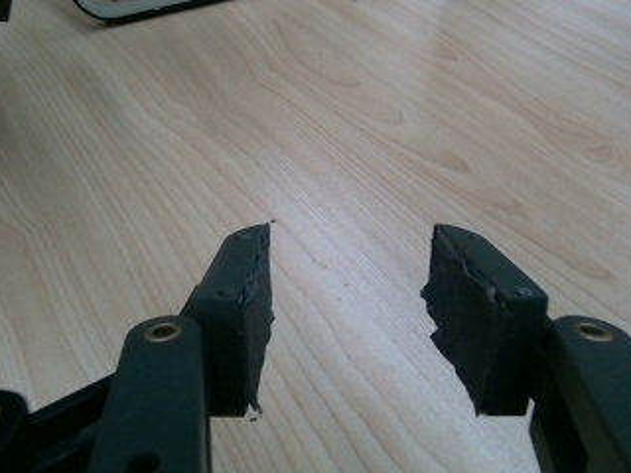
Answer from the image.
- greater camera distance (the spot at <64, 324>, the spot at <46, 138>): The spot at <46, 138>.
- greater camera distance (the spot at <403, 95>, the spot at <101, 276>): The spot at <403, 95>.
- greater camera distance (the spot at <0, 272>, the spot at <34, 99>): The spot at <34, 99>.
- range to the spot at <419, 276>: 199 millimetres.
